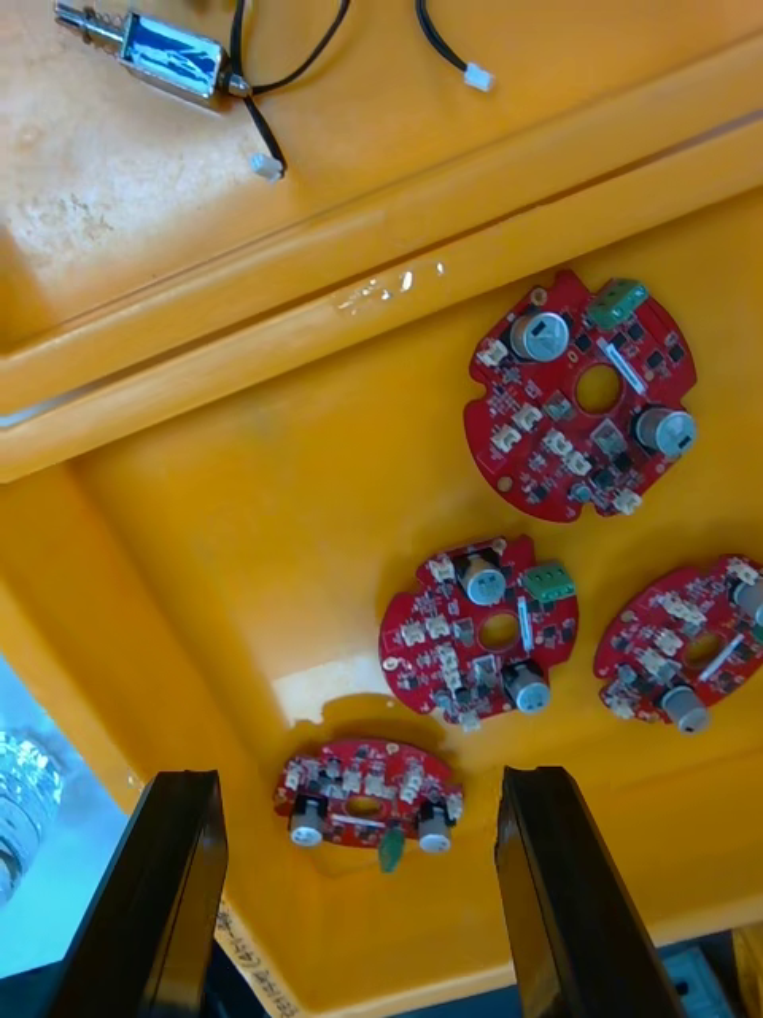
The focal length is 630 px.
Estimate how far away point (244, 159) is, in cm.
21.0
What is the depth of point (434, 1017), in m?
0.324
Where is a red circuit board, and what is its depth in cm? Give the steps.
Location: (650, 341)
Edges: (538, 515), (599, 331)
Size in the image = sqrt((599 - 538)^2 + (515 - 331)^2) = 194 px
Physical size: about 7.2 cm
Distance = focal length * physical size / size in the image = 630 * 7.2 / 194 = 23.4 cm
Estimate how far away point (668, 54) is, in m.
0.200
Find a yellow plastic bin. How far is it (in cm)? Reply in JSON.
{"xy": [189, 511], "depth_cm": 25.7}
